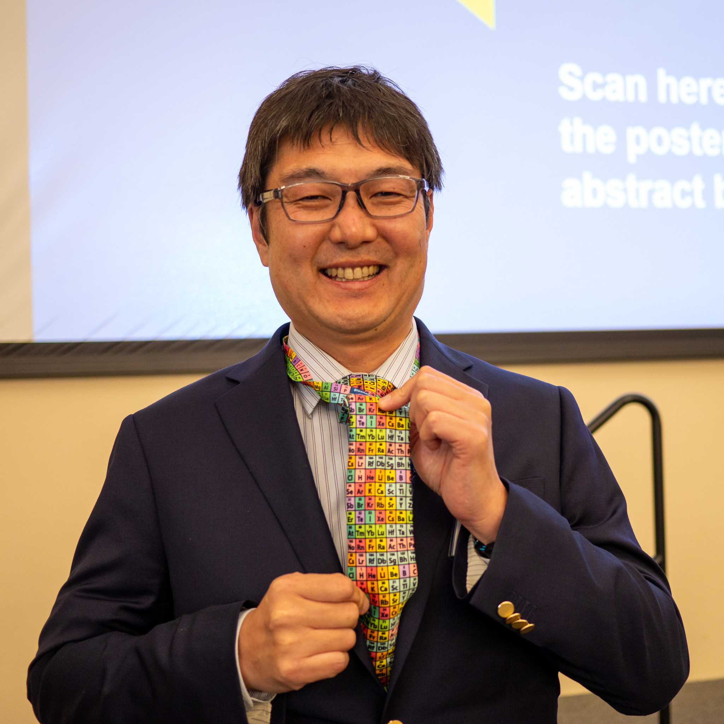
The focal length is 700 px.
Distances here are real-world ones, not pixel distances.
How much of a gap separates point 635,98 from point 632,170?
28 cm

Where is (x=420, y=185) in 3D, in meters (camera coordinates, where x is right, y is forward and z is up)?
(0.11, 1.25, 0.32)

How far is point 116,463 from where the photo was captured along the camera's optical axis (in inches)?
48.1

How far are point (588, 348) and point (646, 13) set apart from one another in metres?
1.34

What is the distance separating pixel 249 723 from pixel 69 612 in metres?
0.34

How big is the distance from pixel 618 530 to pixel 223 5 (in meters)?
2.18

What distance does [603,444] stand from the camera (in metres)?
2.87

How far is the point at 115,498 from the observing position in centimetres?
118

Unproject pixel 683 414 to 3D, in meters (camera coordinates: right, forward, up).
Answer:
(1.34, 2.91, -0.22)

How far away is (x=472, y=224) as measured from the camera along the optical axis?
8.68ft

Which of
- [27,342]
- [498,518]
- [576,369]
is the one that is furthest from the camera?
[576,369]

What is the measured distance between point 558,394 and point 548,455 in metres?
0.14

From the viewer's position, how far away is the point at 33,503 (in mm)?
2387

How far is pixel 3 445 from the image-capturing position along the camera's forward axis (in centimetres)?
237

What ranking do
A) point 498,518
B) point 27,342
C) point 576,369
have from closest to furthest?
point 498,518 → point 27,342 → point 576,369

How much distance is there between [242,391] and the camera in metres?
1.28

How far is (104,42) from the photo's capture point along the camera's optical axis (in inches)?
92.3

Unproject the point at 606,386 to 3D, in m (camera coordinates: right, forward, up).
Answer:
(0.98, 2.81, -0.10)

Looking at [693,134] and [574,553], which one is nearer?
[574,553]

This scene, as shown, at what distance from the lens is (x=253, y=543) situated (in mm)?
1127

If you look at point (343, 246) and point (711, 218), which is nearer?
point (343, 246)

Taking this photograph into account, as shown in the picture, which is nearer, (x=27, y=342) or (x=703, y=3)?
(x=27, y=342)

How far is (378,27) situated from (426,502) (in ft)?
6.63
